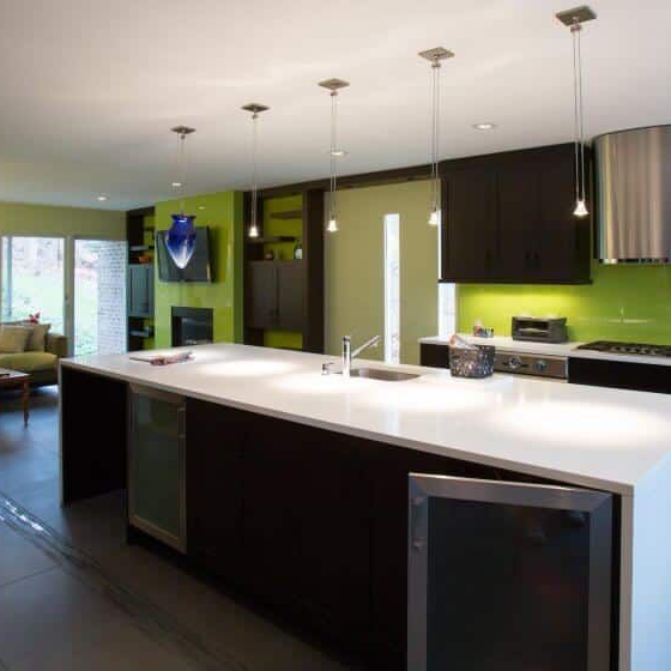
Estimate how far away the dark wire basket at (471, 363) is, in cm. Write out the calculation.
Opposite edges: (448, 361), (494, 361)
Actual size ≈ 22.1 cm
Size in the image = 494 - 448 = 46 px
Focal length ≈ 630 px
Depth = focal length × actual size / size in the image = 630 × 22.1 / 46 = 302.7 cm
